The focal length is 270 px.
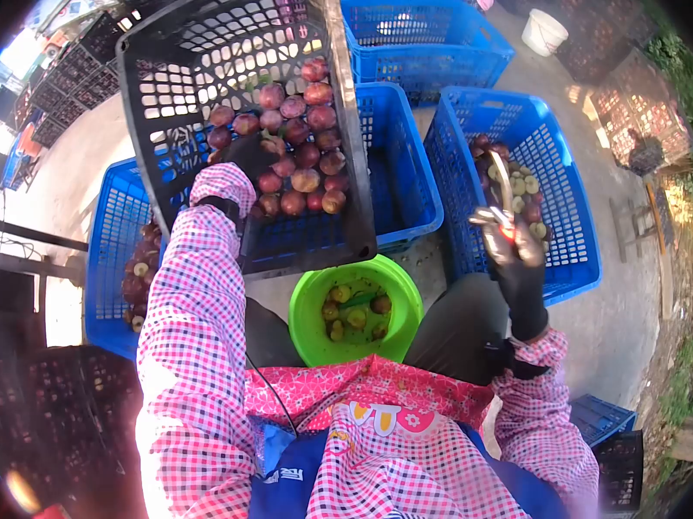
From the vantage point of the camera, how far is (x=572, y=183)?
0.49 m

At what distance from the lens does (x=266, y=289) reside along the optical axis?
0.79 m

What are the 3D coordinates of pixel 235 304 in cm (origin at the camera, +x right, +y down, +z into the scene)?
(-12.8, 5.1, 28.7)

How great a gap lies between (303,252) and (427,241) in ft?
1.42

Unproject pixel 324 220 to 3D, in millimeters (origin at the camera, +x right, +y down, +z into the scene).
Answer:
(-46, -83, 562)

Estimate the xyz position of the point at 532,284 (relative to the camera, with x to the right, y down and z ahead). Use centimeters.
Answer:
(21.1, 2.7, 24.8)

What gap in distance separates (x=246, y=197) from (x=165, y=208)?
16.2 cm

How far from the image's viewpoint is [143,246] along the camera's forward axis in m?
0.73

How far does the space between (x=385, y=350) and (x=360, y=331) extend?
91 mm

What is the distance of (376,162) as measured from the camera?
2.539 feet

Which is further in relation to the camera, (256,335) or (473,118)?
(473,118)

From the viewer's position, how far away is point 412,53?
56.1 cm

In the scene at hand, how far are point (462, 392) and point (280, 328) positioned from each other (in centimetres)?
36.7

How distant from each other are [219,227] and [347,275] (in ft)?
1.54

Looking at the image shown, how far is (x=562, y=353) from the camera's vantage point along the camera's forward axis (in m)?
0.23

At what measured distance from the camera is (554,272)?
0.62m

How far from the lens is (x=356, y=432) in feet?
0.78

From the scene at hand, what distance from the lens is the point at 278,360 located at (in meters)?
0.46

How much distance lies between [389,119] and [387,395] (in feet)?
2.07
